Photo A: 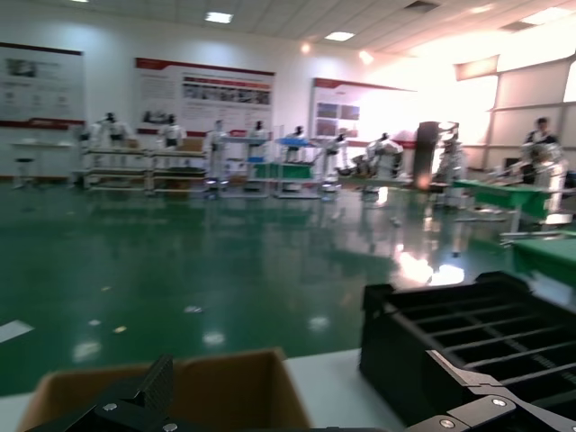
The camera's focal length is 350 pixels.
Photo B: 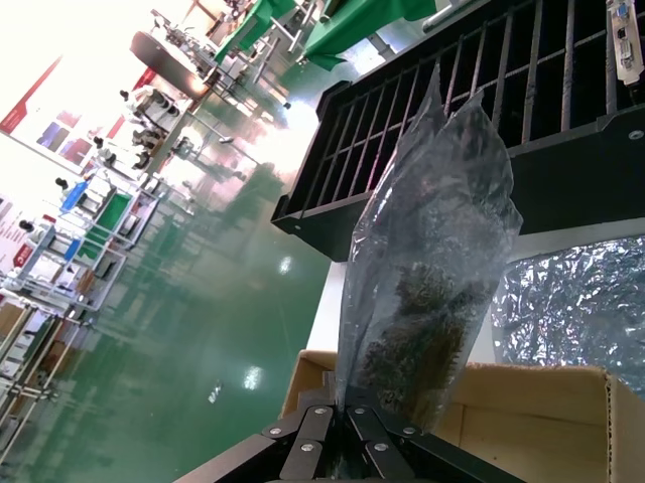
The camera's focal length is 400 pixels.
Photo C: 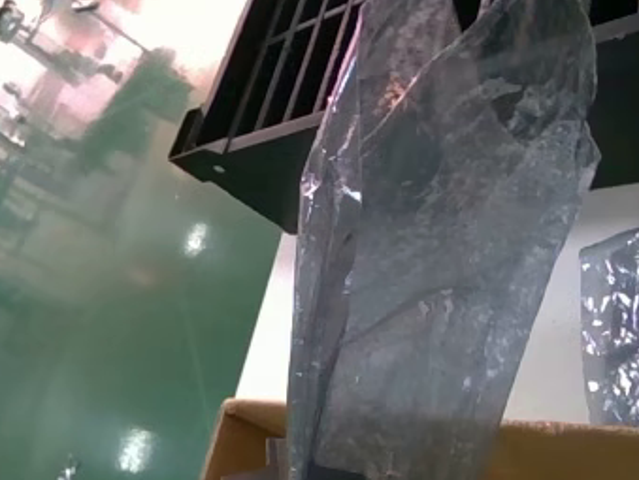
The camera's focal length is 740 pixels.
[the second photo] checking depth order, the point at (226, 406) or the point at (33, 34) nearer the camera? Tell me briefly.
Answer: The nearer one is the point at (226, 406).
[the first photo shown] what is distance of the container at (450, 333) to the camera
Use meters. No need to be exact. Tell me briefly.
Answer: I'd estimate 0.5 meters.
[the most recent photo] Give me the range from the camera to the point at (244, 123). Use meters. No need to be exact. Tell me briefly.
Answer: The point at (244, 123) sits about 0.7 meters away.
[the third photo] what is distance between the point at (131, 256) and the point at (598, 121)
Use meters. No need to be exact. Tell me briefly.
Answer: Straight line: 2.7 meters.
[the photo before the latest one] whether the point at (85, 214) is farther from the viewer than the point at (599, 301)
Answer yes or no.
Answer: yes
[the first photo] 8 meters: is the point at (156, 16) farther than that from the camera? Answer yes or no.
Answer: no
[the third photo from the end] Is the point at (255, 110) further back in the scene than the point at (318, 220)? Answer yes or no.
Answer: yes
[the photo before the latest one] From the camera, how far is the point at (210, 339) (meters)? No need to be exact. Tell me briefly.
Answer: I'd estimate 2.9 meters.
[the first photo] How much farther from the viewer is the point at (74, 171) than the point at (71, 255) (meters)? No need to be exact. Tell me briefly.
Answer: The point at (74, 171) is 2.7 meters farther back.
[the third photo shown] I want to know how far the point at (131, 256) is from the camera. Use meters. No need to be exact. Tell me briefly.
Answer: It's 3.0 meters away.
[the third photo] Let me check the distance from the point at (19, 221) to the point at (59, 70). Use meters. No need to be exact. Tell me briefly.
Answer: About 1.4 meters, straight-line.
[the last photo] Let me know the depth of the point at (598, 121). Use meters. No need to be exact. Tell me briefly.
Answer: Close to 0.5 meters.
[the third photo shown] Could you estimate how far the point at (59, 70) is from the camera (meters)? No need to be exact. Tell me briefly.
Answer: Looks like 4.9 meters.
